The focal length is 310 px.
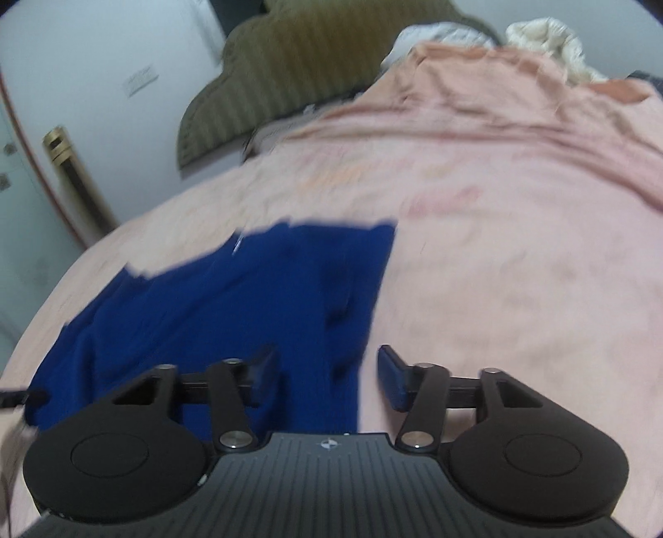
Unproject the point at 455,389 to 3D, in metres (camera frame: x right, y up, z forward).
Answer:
(0.039, -0.035, 0.086)

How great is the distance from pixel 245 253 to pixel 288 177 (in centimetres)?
21.2

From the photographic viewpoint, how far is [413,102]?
0.502m

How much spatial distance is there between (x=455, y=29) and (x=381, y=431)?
3.146 feet

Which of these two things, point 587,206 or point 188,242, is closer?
point 587,206

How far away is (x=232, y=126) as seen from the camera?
1.291 meters

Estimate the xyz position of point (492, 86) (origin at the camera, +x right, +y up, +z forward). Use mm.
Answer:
(294, 347, 423)

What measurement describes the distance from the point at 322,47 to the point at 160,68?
2.609 feet

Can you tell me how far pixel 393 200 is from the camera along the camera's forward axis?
0.284 meters

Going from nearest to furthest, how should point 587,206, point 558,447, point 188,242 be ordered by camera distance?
point 558,447 < point 587,206 < point 188,242

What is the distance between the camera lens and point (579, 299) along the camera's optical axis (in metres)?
0.138

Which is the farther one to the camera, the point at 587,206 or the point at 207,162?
the point at 207,162

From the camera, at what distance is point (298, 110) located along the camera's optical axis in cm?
134.3

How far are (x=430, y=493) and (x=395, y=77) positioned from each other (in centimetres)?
77.7

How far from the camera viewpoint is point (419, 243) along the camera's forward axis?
22.6 cm

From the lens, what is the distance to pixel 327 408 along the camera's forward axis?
0.131 m

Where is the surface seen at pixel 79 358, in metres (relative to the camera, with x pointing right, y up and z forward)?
(-0.267, -0.086, 0.236)

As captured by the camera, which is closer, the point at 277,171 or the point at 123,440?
the point at 123,440

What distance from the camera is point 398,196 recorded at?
0.288 meters

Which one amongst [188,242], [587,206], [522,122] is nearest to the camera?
[587,206]

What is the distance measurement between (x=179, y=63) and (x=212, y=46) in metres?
0.177

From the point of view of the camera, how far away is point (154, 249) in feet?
1.479

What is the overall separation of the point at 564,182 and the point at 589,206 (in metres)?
0.043
